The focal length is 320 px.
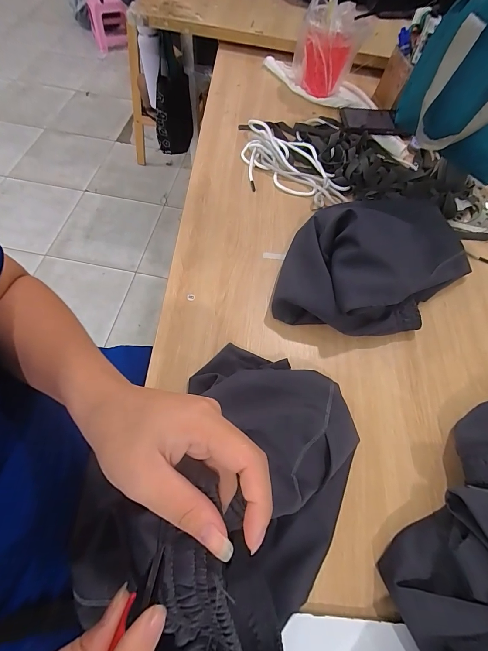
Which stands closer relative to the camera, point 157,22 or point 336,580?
point 336,580

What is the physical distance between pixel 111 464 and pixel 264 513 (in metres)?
0.091

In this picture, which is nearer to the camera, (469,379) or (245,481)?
(245,481)

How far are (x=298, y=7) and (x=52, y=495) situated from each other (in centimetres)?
121.4

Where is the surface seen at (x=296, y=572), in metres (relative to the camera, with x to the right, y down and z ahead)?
(0.052, 0.238, 0.331)

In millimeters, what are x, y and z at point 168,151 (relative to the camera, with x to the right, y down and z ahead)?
(-299, -691, 1195)

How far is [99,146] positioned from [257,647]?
2.035 m

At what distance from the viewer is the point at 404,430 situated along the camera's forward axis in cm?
41.0

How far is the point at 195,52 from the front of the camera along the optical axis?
1.003m

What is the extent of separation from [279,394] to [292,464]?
0.073m

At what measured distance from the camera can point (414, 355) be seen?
45.3 cm

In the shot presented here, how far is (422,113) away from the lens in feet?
1.387

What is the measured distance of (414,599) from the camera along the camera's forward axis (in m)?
0.312

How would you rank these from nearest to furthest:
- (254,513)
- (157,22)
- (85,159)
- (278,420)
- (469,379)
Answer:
(254,513) → (278,420) → (469,379) → (157,22) → (85,159)

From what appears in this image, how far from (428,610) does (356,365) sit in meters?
0.242

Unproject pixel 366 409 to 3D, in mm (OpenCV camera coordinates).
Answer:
(158, 105, 419)

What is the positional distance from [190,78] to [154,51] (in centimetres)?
15.2

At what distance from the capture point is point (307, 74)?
69.4 cm

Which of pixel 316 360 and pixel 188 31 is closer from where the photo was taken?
pixel 316 360

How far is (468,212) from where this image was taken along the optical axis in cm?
56.9

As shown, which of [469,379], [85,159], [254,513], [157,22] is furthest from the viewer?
[85,159]

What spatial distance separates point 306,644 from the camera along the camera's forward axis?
31.8cm

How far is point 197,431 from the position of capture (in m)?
0.187
